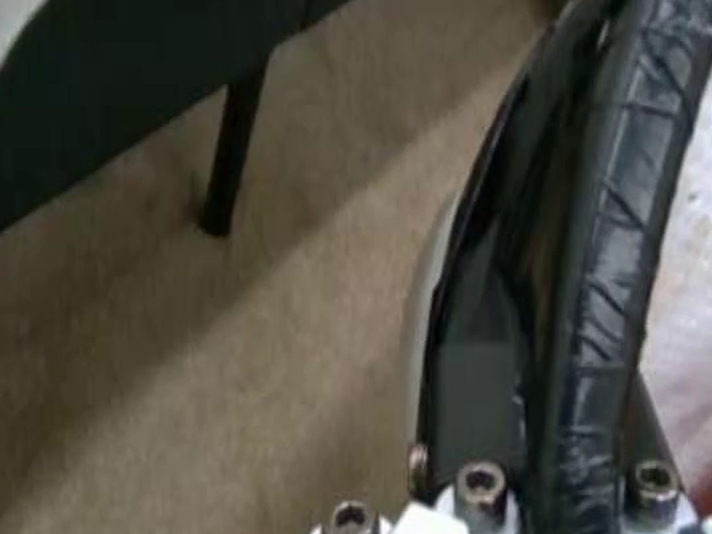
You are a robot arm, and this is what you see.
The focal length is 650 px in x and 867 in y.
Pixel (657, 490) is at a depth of nine centimetres.
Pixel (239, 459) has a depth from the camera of fifty-two centimetres.
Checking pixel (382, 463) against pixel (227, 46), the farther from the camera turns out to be pixel (382, 463).
